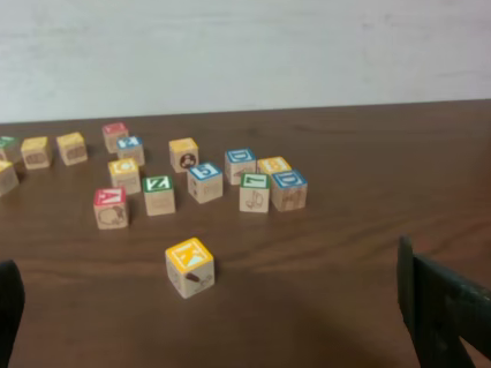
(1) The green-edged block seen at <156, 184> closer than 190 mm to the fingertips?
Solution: nope
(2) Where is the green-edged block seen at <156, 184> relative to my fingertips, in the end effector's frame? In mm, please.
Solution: left: 53 mm; down: 116 mm; forward: 275 mm
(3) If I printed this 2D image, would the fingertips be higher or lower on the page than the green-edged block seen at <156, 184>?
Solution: lower
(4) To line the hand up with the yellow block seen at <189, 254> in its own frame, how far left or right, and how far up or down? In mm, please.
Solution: left: 14 mm; down: 125 mm
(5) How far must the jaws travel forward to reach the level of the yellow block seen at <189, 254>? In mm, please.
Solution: 172 mm
